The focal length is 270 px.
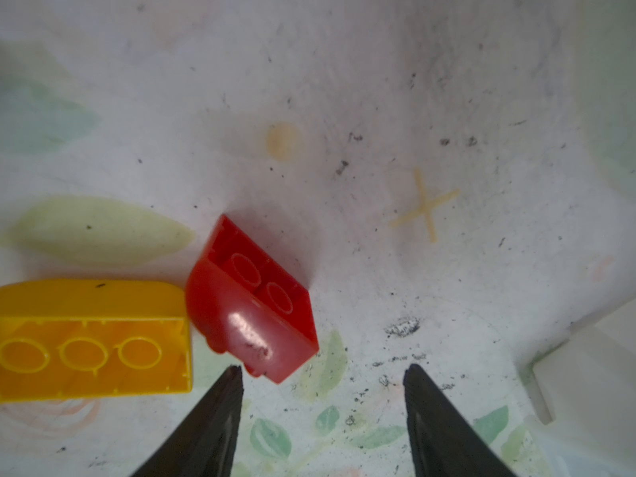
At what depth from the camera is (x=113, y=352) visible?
93mm

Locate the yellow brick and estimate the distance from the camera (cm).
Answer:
[72,338], 8.6 cm

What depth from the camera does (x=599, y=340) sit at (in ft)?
0.472

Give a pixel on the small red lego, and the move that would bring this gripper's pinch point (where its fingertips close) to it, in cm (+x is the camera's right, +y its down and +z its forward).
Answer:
[250,301], offset (-2.3, -3.1, -1.8)

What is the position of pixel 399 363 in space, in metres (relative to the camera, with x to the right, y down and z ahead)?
(0.044, 0.063, 0.144)

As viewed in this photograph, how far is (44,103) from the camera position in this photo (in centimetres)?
7.8

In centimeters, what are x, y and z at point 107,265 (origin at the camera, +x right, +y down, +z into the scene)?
(-7.6, 0.9, 9.9)

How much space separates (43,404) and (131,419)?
3.4 centimetres

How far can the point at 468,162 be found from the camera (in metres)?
0.105

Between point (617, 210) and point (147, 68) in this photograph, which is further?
point (617, 210)

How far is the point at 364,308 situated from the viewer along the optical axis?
0.126 m

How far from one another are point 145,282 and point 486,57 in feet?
0.467

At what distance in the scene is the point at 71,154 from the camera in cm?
8.4

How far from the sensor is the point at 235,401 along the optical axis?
91mm

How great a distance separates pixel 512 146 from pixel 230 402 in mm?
136

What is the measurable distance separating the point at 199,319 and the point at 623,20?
17.6cm

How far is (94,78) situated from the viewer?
0.253 feet

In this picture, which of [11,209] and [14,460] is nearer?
[11,209]
